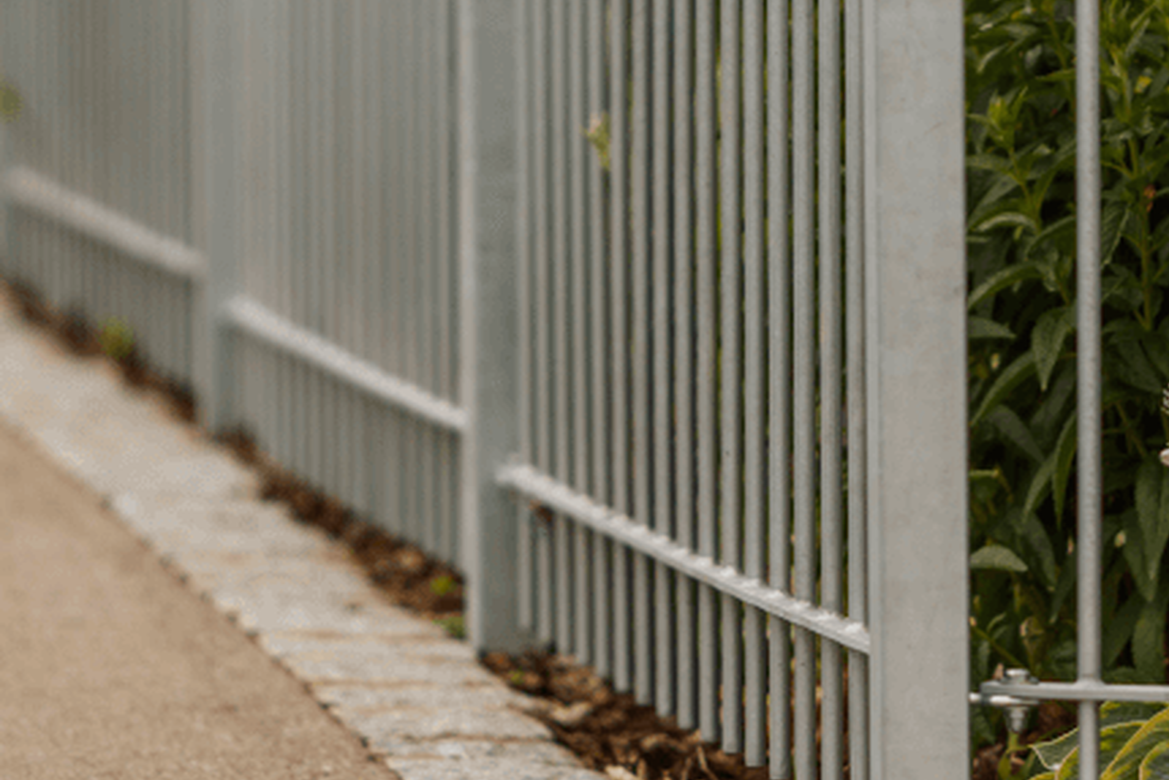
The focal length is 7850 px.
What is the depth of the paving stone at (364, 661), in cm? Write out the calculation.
Opposite edges: (264, 640), (492, 681)
Actual size ~ 31.7 cm
Size in pixels = sqrt((492 - 264)**2 + (681 - 640)**2) = 232 px
Distance = focal length * actual size / size in pixels = 7850 * 31.7 / 232 = 1072.6 cm
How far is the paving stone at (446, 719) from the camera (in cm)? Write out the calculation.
Opposite edges: (316, 693), (552, 740)
Actual size ~ 31.0 cm
Size in pixels = sqrt((552 - 316)**2 + (740 - 693)**2) = 241 px
Distance = focal length * actual size / size in pixels = 7850 * 31.0 / 241 = 1009.8 cm
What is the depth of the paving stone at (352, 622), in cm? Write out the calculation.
Opposite edges: (224, 615), (457, 629)
Actual size ~ 33.5 cm
Size in pixels = sqrt((457 - 224)**2 + (629 - 615)**2) = 233 px
Distance = focal length * actual size / size in pixels = 7850 * 33.5 / 233 = 1128.6 cm
